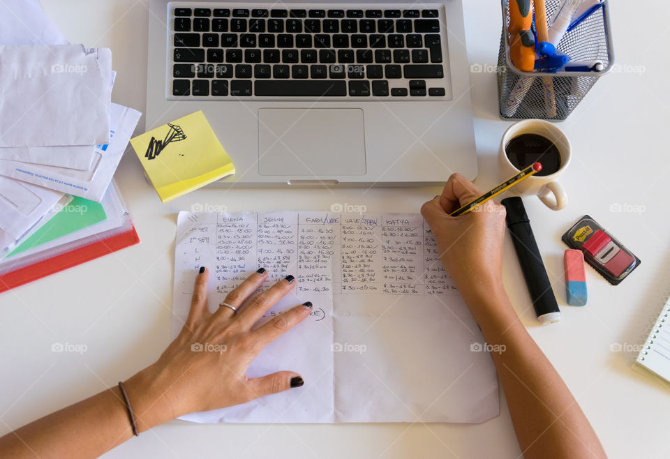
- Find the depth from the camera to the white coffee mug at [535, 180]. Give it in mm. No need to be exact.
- 645 millimetres
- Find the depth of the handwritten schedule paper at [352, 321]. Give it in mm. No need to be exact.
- 644 millimetres
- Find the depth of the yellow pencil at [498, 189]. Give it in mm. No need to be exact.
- 615 millimetres
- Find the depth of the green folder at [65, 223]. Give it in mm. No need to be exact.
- 658 millimetres
